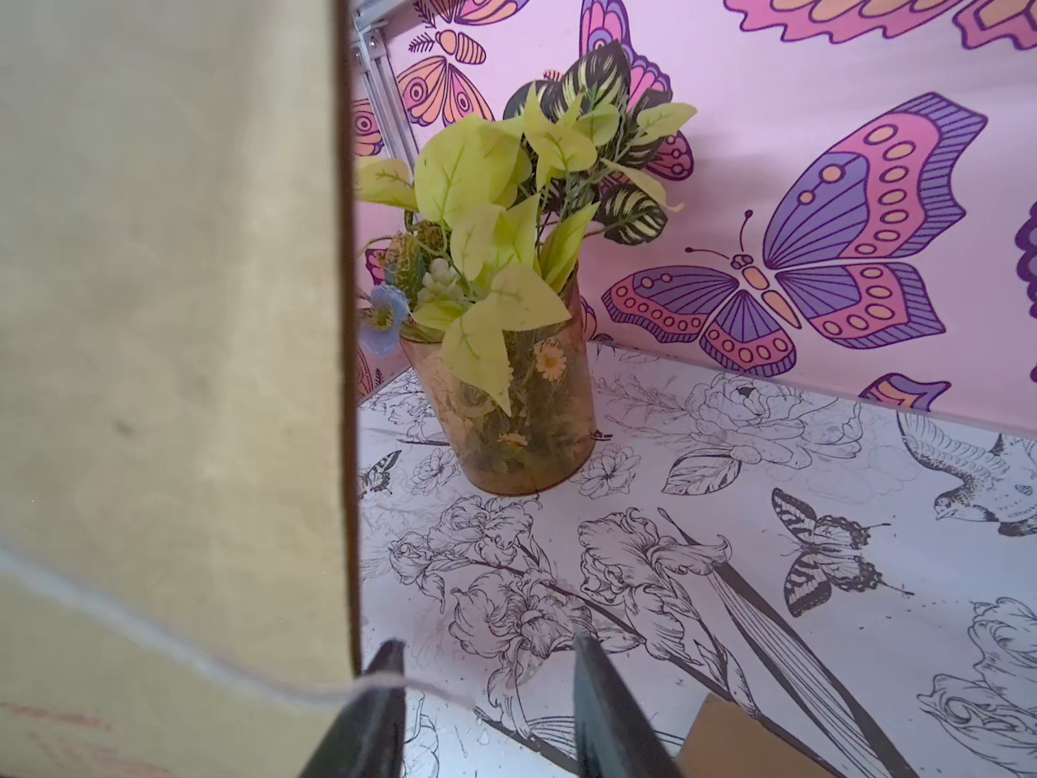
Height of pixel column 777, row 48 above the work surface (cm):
24.8
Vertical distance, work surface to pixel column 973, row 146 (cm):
17.5
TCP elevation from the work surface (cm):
21.6
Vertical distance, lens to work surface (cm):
30.9
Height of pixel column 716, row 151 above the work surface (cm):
18.7
